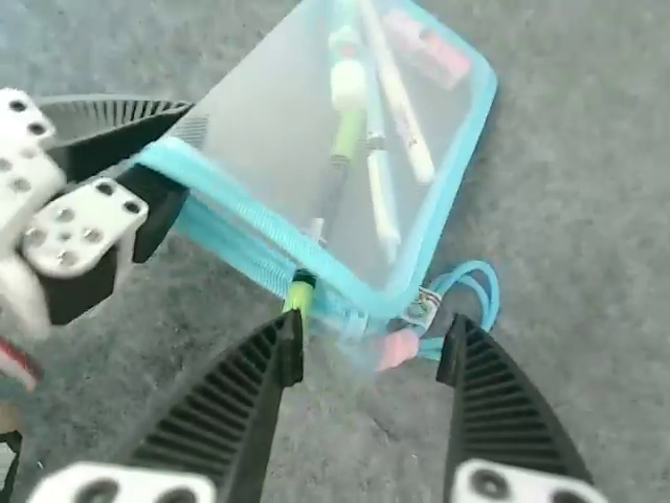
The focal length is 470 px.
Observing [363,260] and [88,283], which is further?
[363,260]

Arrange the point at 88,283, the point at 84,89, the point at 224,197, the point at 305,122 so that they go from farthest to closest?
the point at 84,89, the point at 305,122, the point at 224,197, the point at 88,283

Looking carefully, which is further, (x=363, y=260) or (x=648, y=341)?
(x=648, y=341)

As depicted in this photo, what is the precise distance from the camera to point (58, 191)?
170 mm

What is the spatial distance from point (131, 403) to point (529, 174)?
0.280 metres

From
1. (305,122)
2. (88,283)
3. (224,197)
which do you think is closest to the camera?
(88,283)

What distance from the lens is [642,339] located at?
0.987 ft

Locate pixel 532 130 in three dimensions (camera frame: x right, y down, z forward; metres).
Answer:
(0.124, -0.080, 0.312)

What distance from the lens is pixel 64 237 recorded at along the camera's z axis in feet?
0.529

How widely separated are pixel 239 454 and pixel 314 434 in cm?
20.2

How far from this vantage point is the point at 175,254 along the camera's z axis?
0.926 ft

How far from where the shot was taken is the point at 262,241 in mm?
222

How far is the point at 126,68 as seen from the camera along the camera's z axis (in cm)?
29.1

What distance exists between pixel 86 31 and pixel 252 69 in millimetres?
132

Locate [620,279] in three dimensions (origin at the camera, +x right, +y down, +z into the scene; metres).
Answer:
(0.177, 0.017, 0.305)

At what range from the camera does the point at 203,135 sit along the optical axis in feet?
0.691

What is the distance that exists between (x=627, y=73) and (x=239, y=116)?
26.9 cm

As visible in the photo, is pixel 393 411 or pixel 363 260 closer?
pixel 363 260

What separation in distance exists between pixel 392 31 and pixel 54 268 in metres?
0.237

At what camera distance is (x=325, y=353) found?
0.923 feet

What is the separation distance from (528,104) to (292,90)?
0.537ft

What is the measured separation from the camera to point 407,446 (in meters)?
0.279

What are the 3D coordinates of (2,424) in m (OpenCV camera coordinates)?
(-0.189, 0.095, 0.259)
